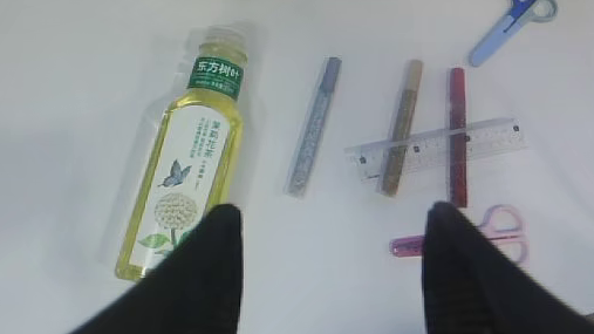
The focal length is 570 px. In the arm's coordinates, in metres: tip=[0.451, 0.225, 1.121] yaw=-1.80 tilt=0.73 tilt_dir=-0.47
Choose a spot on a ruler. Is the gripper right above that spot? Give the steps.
Ruler: pixel (496, 136)
Going straight down, the gripper lands at: (232, 282)
Offset right in the image ≈ 0.231 m
Offset up in the image ≈ 0.129 m
Image right, in the arm's axes = (cos(yaw), sin(yaw)) = (cos(-1.80), sin(-1.80)) = (-0.227, -0.974)
Image up, in the arm's axes = (-sin(yaw), cos(yaw)) = (0.974, -0.227)
Move = offset right × image right + offset up × image up = 0.231 × (-0.227, -0.974) + 0.129 × (0.974, -0.227) = (0.073, -0.254) m
New position = tip + move = (0.451, 0.225) + (0.073, -0.254) = (0.524, -0.029) m
Distance to move = √(0.073² + (-0.254)²) = 0.264 m
Lined up (within 0.02 m)? 0.264 ≥ 0.02, so no
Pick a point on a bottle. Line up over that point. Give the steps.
Bottle: pixel (195, 154)
Going straight down, the gripper lands at: (232, 282)
Offset right in the image ≈ -0.036 m
Offset up in the image ≈ 0.086 m
Image right, in the arm's axes = (cos(yaw), sin(yaw)) = (cos(-1.80), sin(-1.80)) = (-0.227, -0.974)
Image up, in the arm's axes = (-sin(yaw), cos(yaw)) = (0.974, -0.227)
Move = offset right × image right + offset up × image up = -0.036 × (-0.227, -0.974) + 0.086 × (0.974, -0.227) = (0.092, 0.016) m
New position = tip + move = (0.451, 0.225) + (0.092, 0.016) = (0.543, 0.241) m
Distance to move = √(0.092² + 0.016²) = 0.093 m
Lined up already (within 0.02 m)? 0.093 ≥ 0.02, so no
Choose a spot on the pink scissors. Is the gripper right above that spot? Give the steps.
Pink scissors: pixel (502, 226)
Going straight down, the gripper lands at: (232, 282)
Offset right in the image ≈ 0.231 m
Offset up in the image ≈ 0.049 m
Image right, in the arm's axes = (cos(yaw), sin(yaw)) = (cos(-1.80), sin(-1.80)) = (-0.227, -0.974)
Image up, in the arm's axes = (-sin(yaw), cos(yaw)) = (0.974, -0.227)
Move = offset right × image right + offset up × image up = 0.231 × (-0.227, -0.974) + 0.049 × (0.974, -0.227) = (-0.005, -0.236) m
New position = tip + move = (0.451, 0.225) + (-0.005, -0.236) = (0.446, -0.011) m
Distance to move = √((-0.005)² + (-0.236)²) = 0.236 m
Lined up (within 0.02 m)? 0.236 ≥ 0.02, so no
